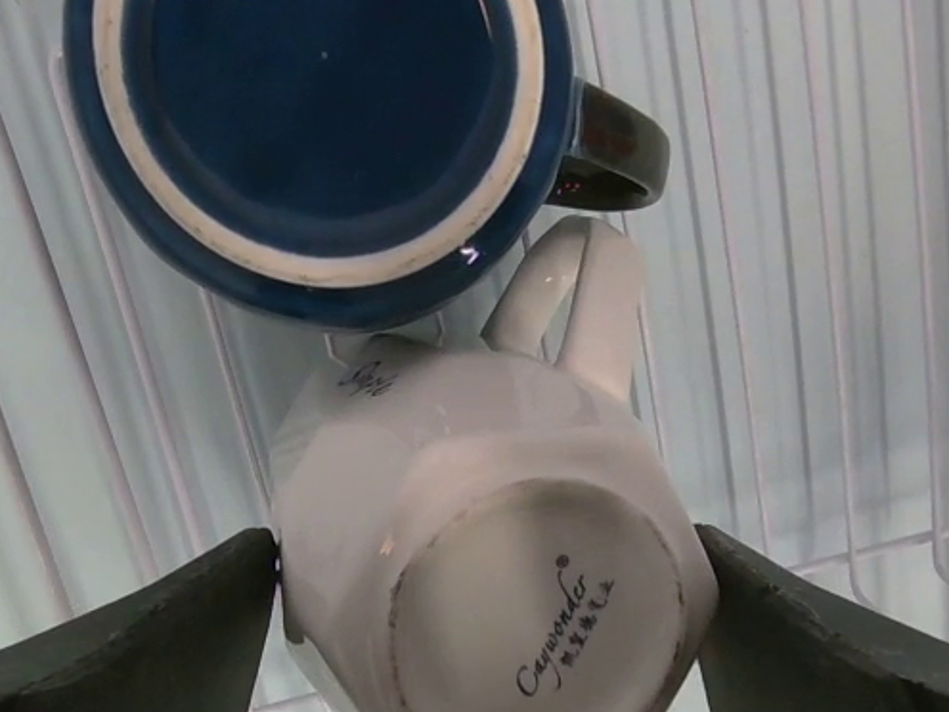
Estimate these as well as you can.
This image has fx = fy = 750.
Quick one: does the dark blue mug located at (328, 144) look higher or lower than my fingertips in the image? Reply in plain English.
The dark blue mug located at (328, 144) is higher in the image.
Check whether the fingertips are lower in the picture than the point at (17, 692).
No.
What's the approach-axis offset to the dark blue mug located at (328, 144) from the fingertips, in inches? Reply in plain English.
Ignoring sideways offset, the dark blue mug located at (328, 144) is ahead of the fingertips along the gripper's pointing direction by 1.3 in.
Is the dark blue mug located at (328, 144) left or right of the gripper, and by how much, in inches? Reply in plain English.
Compared with the fingertips, the dark blue mug located at (328, 144) sits off to the side by 0.9 in to the left.
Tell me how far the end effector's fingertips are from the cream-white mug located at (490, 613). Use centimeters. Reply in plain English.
The cream-white mug located at (490, 613) lies roughly 4.2 cm from the fingertips.
